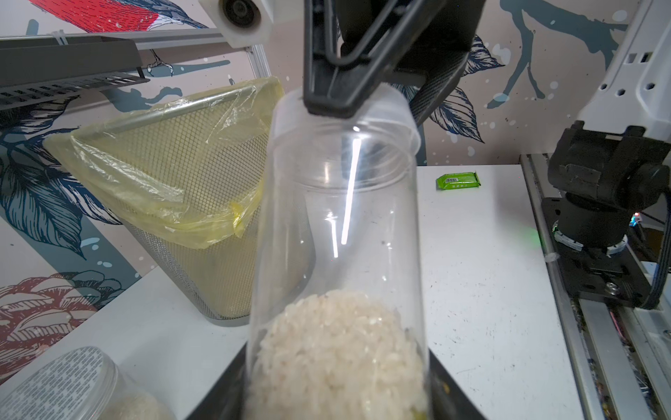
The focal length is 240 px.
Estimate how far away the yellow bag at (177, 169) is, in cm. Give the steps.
Real size ≈ 13.4 cm
Endpoints: (159, 105), (199, 248)
Apparent size = √((199 - 159)² + (248 - 105)²) = 148 px
Depth = focal length · real size / apparent size = 240 · 13.4 / 148 = 21.7 cm
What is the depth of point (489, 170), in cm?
54.7
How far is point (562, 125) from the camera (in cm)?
50.8
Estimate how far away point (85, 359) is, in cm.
20.7
